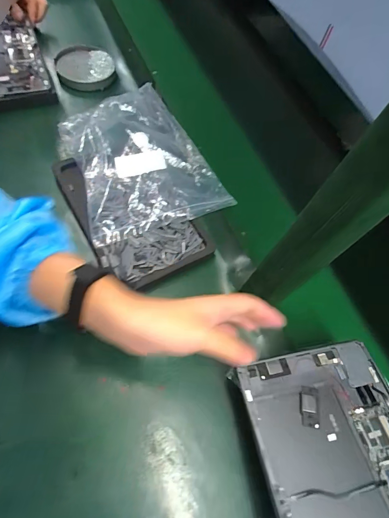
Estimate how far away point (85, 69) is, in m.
0.61
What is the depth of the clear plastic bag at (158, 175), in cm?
51.8
